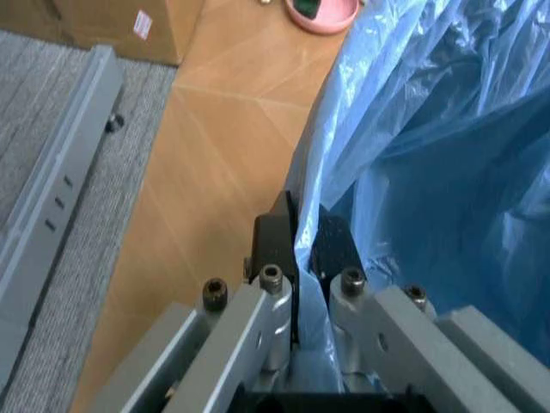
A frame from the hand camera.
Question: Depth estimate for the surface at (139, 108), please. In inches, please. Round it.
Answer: approximately 24 inches

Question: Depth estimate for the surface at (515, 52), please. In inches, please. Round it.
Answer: approximately 6 inches

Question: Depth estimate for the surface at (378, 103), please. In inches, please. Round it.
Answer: approximately 7 inches

